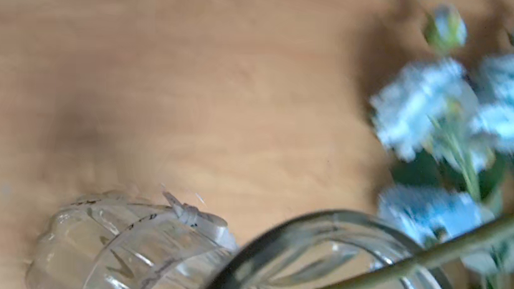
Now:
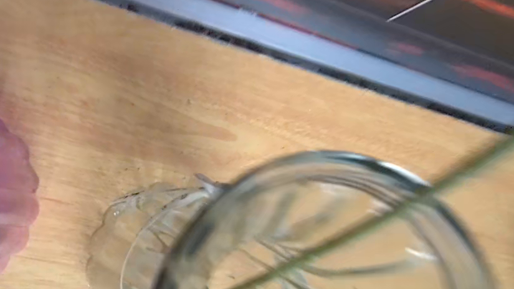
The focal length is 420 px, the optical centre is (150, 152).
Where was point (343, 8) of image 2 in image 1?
out of view
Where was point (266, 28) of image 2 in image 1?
out of view
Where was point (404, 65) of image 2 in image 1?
out of view
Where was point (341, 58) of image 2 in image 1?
out of view
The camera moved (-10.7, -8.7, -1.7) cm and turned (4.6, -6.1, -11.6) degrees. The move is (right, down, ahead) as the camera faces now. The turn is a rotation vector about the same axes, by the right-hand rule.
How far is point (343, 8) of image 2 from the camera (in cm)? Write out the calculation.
Same point in image 1: out of view, so can't triangulate
Depth by eye ≈ 31.8 cm
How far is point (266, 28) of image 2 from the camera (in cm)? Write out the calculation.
Same point in image 1: out of view, so can't triangulate
Depth by eye ≈ 34.5 cm
